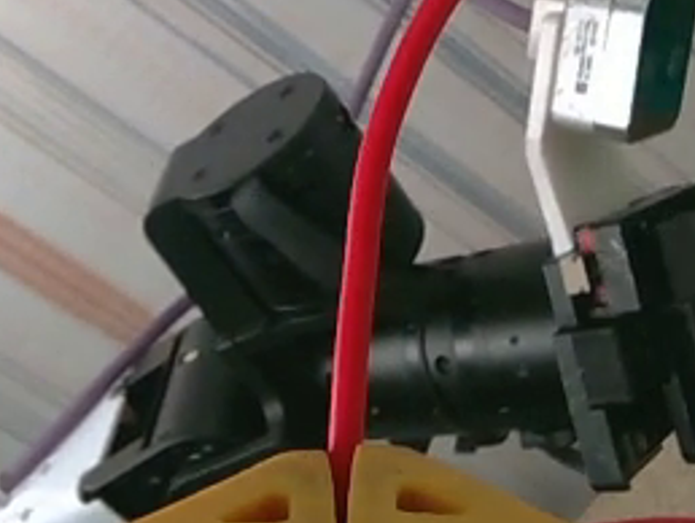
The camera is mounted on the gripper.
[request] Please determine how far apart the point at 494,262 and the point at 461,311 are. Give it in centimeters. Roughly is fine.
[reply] ~2 centimetres.
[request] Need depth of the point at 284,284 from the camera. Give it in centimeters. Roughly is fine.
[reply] ~32 centimetres.
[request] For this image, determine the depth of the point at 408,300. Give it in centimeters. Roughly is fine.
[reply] ~33 centimetres.
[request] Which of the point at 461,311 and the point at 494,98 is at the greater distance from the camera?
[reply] The point at 494,98.
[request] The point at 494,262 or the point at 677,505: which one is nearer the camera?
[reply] The point at 494,262.
